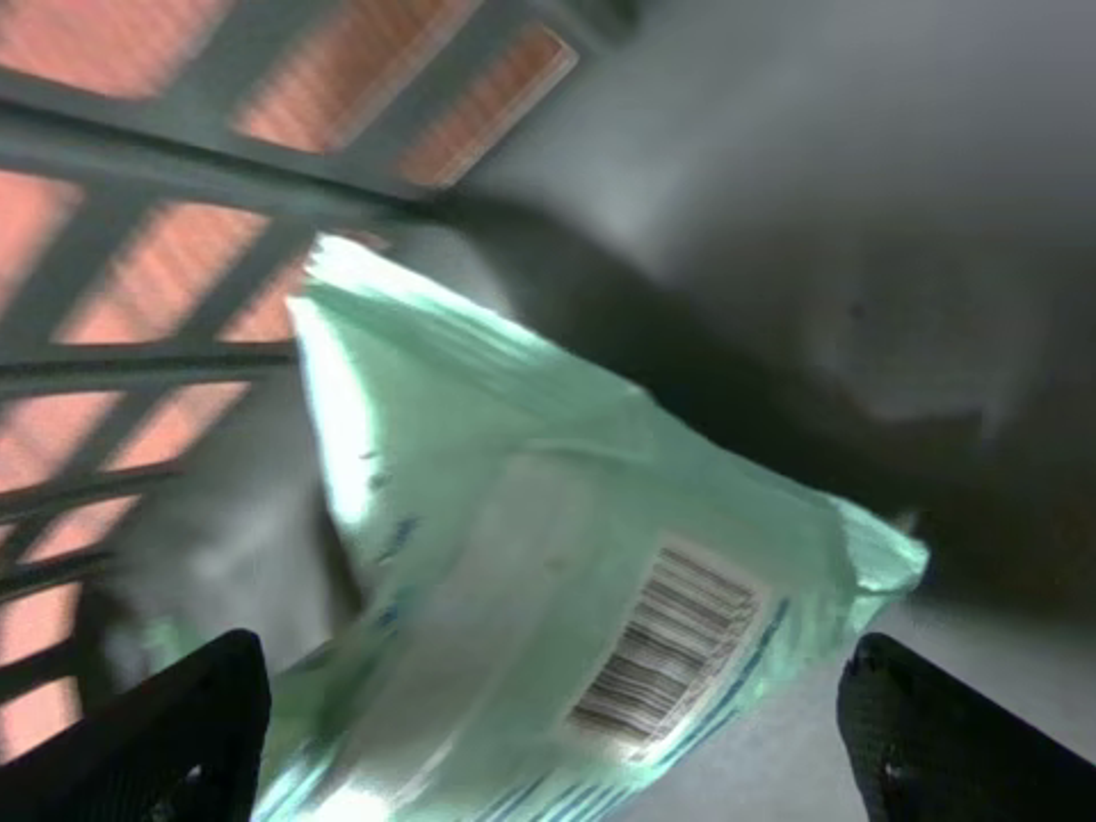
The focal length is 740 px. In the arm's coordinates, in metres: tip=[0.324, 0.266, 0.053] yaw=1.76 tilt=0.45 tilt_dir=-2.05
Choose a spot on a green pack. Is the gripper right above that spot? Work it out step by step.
Green pack: pixel (613, 581)
Spot straight below the gripper: (540, 674)
Error right in the picture: about 0.010 m
Error up in the picture: about 0.015 m
Picture right, in the arm's axes = (cos(yaw), sin(yaw)) = (cos(1.76), sin(1.76)) = (-0.188, 0.982)
Picture up, in the arm's axes = (-sin(yaw), cos(yaw)) = (-0.982, -0.188)
Move = error right * picture right + error up * picture up = 0.010 * (-0.188, 0.982) + 0.015 * (-0.982, -0.188) = (-0.017, 0.007) m
Target = tip + move = (0.324, 0.266) + (-0.017, 0.007) = (0.307, 0.273) m
Length of the move = sqrt((-0.017)^2 + 0.007^2) = 0.018 m
Lined up (within 0.02 m)? 0.018 < 0.02, so yes
